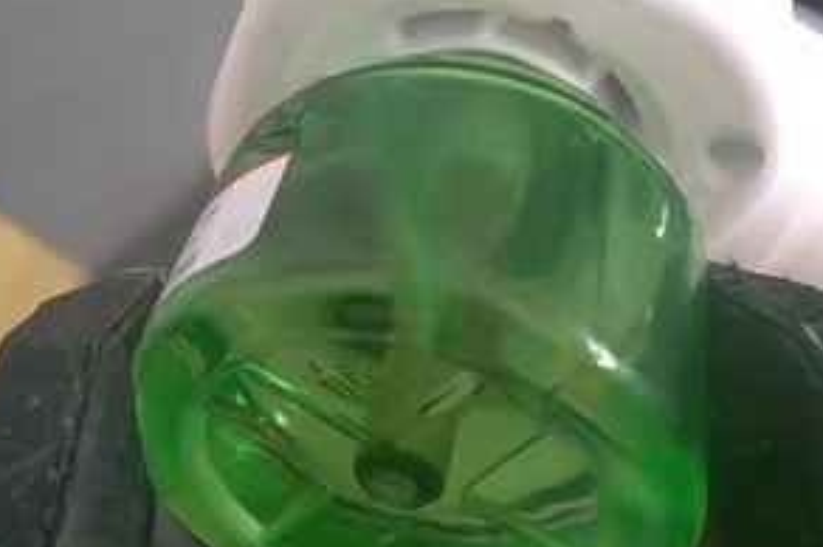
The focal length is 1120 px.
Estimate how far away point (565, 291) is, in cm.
7.6
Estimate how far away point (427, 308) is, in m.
0.074
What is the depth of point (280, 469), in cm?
8.7
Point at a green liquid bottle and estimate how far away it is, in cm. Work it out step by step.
Location: (418, 370)
Opposite edges: (139, 348), (697, 348)
Span in the image = 697 - 139 = 558 px
Real span ≈ 4.1 cm
Depth = focal length * real span / span in the image = 1120 * 4.1 / 558 = 8.2 cm
